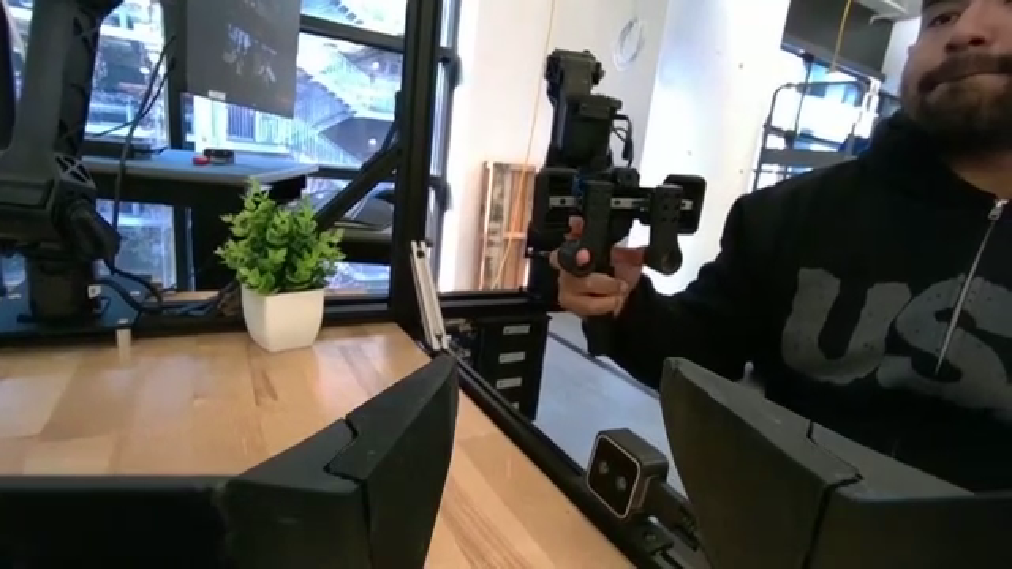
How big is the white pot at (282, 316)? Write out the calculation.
Real size ≈ 7.9 cm
Edge pixels: (245, 319), (321, 321)
Size in the image = sqrt((321 - 245)^2 + (321 - 319)^2) = 76 px
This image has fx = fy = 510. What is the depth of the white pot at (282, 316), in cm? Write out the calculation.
Distance = focal length * real size / size in the image = 510 * 7.9 / 76 = 53.0 cm
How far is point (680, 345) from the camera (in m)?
0.548
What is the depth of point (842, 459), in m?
0.064
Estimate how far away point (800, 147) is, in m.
3.594
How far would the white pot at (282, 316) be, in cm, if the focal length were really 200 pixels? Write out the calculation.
Distance = focal length * real size / size in the image = 200 * 7.9 / 76 = 20.8 cm
